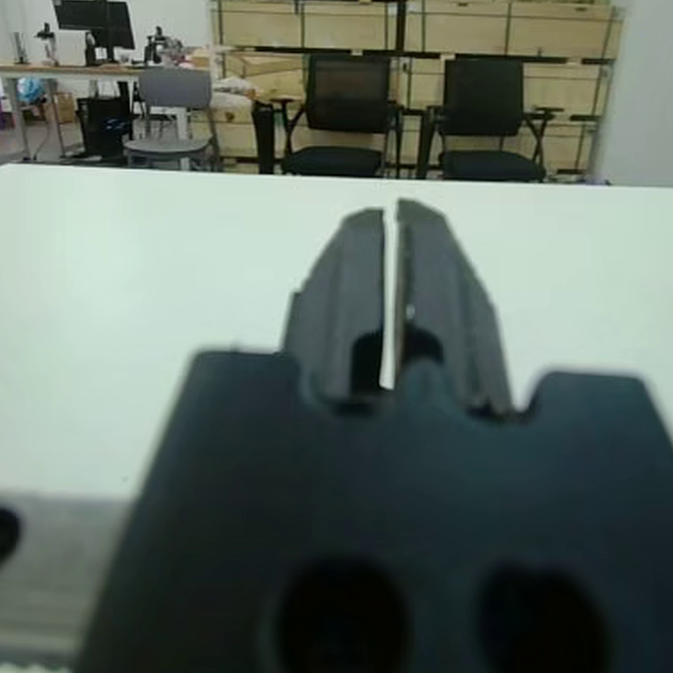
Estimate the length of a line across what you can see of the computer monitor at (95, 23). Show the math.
True size ≈ 41.7 cm
Edges: (58, 21), (130, 26)
Apparent size = √((130 - 58)² + (26 - 21)²) = 72 px
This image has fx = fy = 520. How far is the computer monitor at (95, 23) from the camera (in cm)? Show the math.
Distance from the camera = focal length × true size / apparent size = 520 × 41.7 / 72 = 301.2 cm
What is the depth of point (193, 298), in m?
0.352
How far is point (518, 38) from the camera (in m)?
2.726
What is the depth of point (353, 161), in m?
2.541
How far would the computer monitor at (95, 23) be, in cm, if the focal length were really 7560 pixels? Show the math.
Distance from the camera = focal length × true size / apparent size = 7560 × 41.7 / 72 = 4378.5 cm
